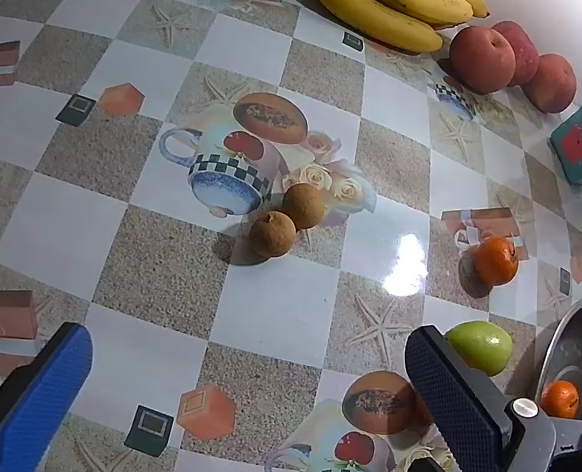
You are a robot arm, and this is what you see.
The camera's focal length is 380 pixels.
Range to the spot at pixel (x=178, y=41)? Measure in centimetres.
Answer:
Close to 25.6 cm.
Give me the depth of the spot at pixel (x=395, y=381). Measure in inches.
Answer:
Close to 8.7 in.
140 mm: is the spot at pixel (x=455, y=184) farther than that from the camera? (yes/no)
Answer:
yes
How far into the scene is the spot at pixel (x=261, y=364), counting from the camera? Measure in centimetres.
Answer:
That's 20.1 cm.
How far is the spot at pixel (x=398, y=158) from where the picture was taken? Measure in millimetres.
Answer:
That's 282 mm.
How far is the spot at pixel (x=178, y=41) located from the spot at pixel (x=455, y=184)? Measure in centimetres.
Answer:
Close to 25.2 cm.
